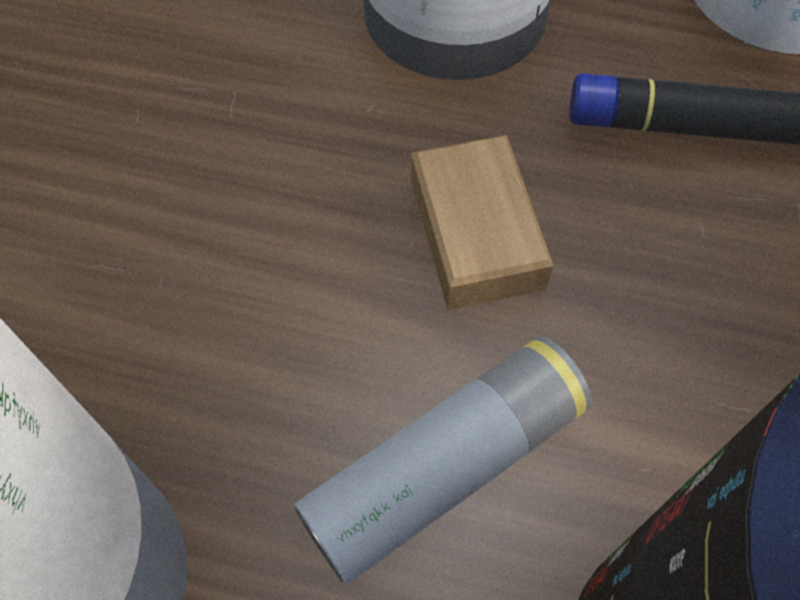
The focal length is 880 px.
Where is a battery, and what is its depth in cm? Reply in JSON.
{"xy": [443, 457], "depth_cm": 19.1}
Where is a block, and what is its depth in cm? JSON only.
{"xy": [479, 222], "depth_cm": 22.5}
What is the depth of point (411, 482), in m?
0.189
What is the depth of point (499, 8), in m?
0.243
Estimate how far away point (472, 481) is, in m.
0.194
